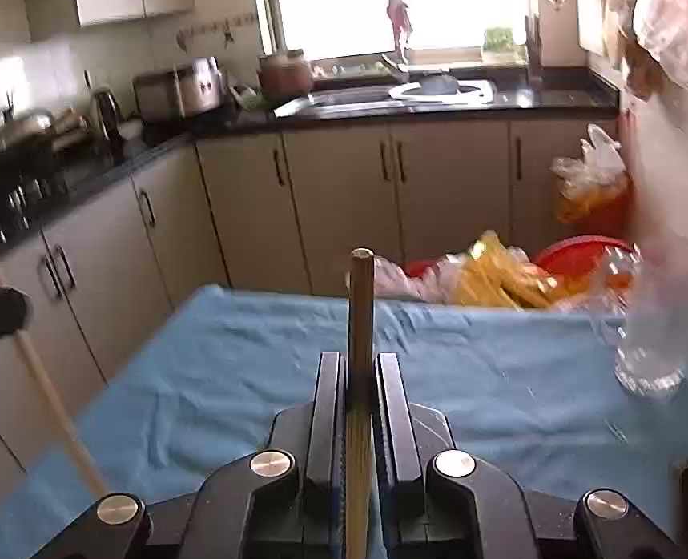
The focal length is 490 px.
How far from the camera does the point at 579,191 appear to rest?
1.156 metres

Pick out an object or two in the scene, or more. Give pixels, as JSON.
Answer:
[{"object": "glass mug", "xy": [656, 327]}, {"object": "darker chopstick", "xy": [360, 311]}]

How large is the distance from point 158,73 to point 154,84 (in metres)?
0.045

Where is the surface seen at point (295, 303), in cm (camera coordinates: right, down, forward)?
(-6.8, 3.5, 69.6)

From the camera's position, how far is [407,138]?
1.458 m

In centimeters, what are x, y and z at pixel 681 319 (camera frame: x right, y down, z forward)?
(32.7, 4.6, 39.7)

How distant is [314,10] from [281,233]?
1.027 meters

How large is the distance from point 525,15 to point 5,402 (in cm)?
216.8

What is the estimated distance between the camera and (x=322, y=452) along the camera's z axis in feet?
0.305

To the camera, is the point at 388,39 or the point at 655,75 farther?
the point at 388,39

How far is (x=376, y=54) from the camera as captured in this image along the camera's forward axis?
6.418ft

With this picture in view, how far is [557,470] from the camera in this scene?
0.391 m

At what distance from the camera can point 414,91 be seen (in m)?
1.588

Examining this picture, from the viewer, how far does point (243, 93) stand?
200.7 centimetres

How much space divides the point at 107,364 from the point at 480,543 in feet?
4.857

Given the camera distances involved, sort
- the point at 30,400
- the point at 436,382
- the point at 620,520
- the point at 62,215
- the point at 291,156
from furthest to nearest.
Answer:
the point at 291,156
the point at 62,215
the point at 30,400
the point at 436,382
the point at 620,520

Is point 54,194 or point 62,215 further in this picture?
point 54,194

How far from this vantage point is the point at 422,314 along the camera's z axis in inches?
24.91
